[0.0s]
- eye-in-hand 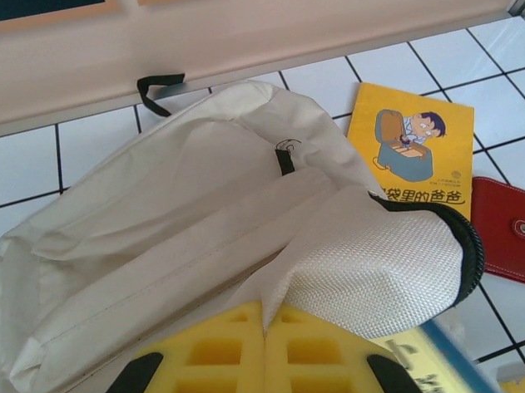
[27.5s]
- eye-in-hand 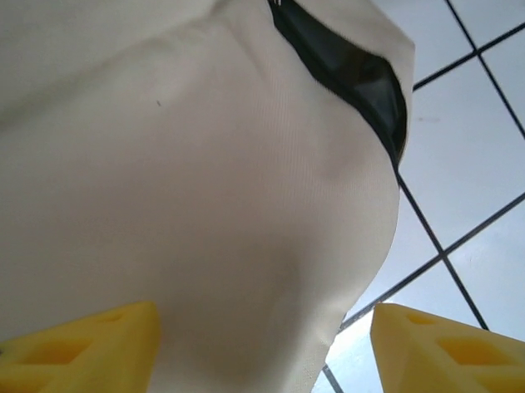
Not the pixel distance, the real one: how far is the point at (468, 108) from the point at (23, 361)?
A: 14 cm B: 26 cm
B
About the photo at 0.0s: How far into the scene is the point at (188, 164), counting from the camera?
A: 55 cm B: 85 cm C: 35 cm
C
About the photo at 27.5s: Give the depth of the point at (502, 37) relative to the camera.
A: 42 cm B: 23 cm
B
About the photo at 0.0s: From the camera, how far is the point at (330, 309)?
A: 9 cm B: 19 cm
A
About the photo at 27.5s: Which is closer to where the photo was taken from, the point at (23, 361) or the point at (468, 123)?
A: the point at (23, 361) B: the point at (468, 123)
A
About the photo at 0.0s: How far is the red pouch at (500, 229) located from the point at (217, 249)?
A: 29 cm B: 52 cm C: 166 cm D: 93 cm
A
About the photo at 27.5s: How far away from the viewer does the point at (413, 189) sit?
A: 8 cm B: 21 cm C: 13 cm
B
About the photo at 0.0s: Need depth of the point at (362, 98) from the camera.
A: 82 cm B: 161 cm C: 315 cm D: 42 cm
D
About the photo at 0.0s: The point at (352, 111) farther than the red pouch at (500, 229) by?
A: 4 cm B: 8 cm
B
